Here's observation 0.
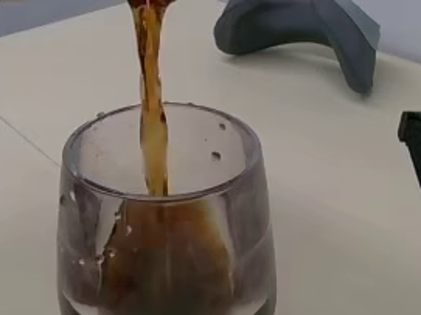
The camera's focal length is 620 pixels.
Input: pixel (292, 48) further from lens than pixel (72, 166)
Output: yes
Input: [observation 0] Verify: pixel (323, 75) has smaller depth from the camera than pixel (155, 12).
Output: no
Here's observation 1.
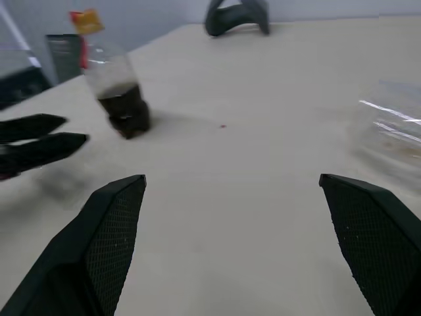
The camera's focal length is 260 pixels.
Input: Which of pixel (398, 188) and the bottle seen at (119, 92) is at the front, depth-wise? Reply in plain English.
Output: Closer: pixel (398, 188)
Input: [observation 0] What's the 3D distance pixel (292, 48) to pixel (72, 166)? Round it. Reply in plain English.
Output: Approximately 0.50 metres.
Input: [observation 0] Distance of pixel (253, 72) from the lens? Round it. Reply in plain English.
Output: The depth is 0.63 metres.
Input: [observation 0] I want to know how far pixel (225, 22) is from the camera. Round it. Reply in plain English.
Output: Somewhere near 0.63 metres.
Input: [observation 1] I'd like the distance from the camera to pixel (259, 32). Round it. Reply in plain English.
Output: Estimated at 0.64 metres.
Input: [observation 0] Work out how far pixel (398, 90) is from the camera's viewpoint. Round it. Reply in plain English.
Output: Pixel (398, 90) sits about 0.60 metres away.
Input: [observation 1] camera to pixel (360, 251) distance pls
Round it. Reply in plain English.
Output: 0.08 metres or so.
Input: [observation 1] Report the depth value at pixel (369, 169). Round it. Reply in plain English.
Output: Somewhere near 0.24 metres.
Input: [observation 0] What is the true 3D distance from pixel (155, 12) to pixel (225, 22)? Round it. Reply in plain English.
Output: Straight line: 0.47 metres.
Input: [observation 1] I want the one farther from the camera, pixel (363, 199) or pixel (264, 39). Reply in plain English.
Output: Pixel (264, 39) is farther.
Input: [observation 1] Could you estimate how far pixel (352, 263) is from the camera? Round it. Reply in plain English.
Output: 0.08 metres from the camera.
